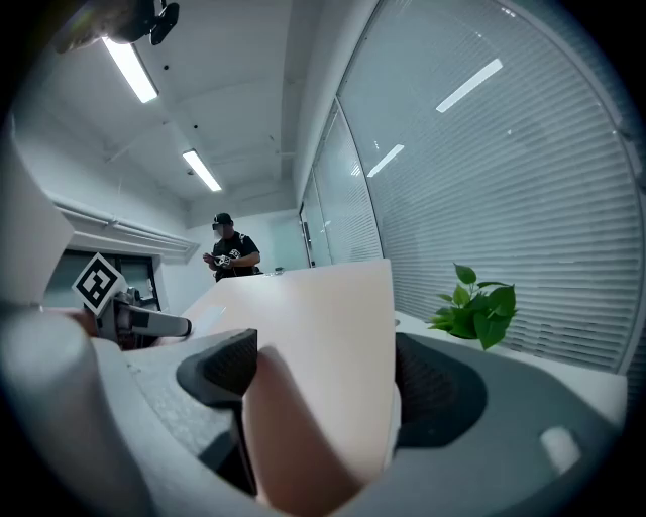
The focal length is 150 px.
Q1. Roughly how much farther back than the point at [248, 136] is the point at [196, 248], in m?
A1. 1.16 metres

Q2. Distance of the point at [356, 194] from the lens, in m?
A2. 1.08 metres

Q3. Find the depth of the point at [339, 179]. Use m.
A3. 1.30 metres

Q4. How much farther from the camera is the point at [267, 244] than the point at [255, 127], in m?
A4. 1.74 metres

